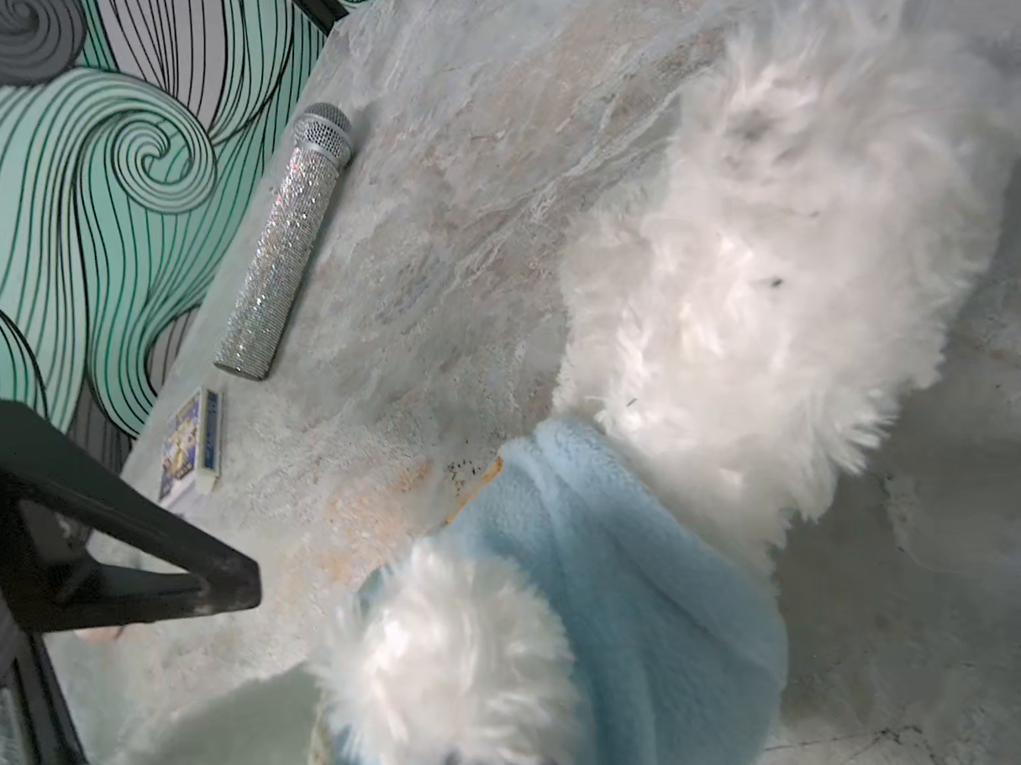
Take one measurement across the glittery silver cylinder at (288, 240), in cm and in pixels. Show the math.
Physical size ~ 22.5 cm
Edges: (243, 375), (334, 105)
Apparent size = sqrt((334 - 243)**2 + (375 - 105)**2) = 285 px
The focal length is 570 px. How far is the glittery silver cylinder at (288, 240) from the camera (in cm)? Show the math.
Depth = focal length * physical size / apparent size = 570 * 22.5 / 285 = 45.0 cm
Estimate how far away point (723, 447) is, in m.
0.116
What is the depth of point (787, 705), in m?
0.172
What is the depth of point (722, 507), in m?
0.115
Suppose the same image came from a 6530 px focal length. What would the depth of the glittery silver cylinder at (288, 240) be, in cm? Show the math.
Depth = focal length * physical size / apparent size = 6530 * 22.5 / 285 = 515.5 cm
